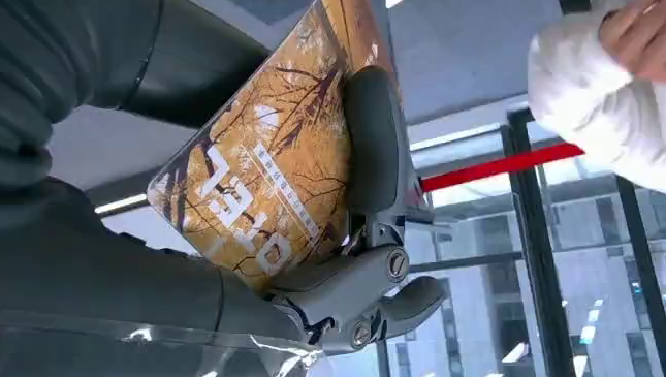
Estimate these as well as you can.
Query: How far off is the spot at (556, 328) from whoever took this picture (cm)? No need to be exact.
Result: 317
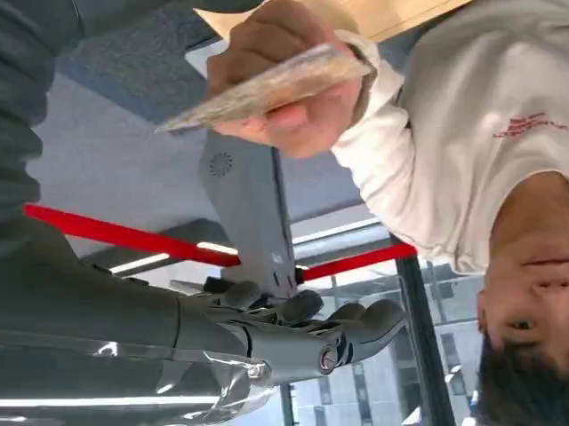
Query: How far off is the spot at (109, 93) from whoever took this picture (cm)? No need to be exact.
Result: 170
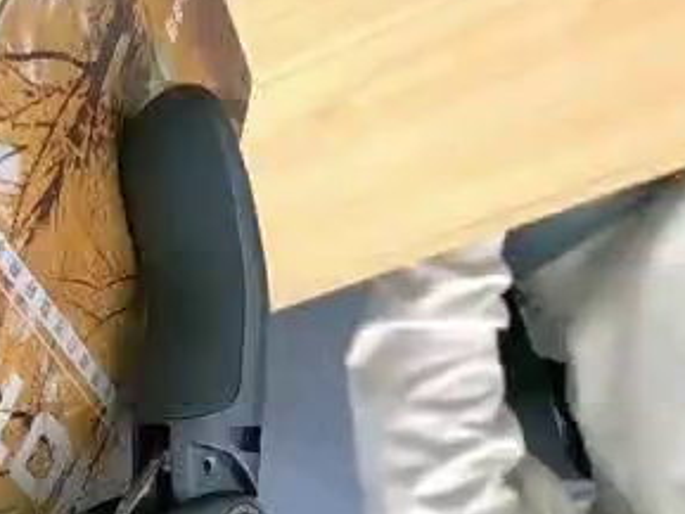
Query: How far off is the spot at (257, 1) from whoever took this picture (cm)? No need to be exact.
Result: 40
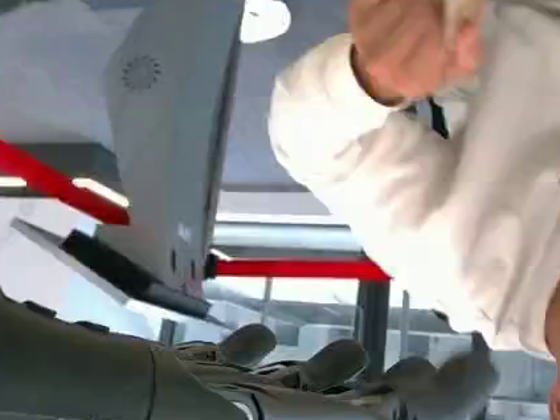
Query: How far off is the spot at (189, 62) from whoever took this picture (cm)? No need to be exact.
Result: 138
